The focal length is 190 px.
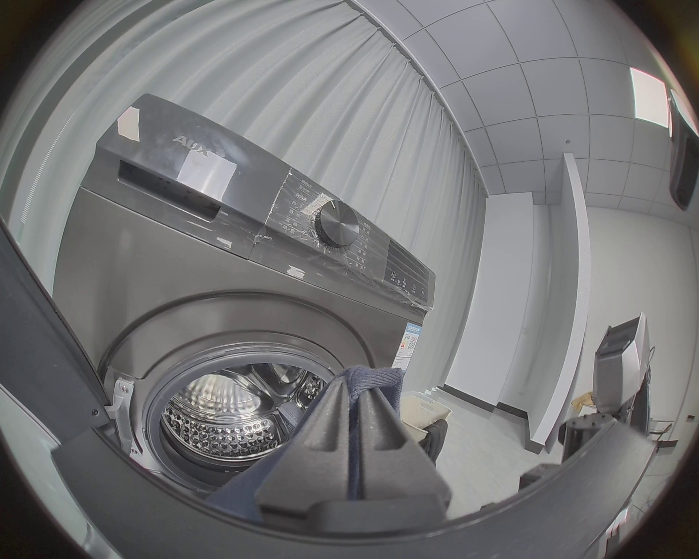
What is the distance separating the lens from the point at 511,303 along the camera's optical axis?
5.996ft

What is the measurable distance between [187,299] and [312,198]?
0.586ft

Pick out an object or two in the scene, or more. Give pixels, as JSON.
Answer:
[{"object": "blue cloth", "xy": [372, 377]}]

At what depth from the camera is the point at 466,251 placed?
75.67 inches

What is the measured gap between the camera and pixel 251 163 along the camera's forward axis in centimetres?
16.7

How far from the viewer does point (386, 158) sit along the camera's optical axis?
1.019 metres

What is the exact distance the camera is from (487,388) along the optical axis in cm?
169.4

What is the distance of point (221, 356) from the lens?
0.176 metres

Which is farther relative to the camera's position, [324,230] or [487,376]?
[487,376]

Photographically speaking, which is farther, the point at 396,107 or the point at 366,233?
the point at 396,107

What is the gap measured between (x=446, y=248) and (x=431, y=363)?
1.162m

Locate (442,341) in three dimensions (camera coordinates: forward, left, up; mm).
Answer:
(1818, -994, -666)

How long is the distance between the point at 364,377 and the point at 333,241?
0.166 meters

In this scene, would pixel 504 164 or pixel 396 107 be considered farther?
pixel 504 164

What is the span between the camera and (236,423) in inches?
16.14

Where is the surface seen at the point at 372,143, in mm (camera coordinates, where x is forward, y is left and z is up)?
(946, -136, 790)

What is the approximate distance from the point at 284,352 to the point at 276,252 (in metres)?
0.124

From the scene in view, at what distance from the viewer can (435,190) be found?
139.0cm
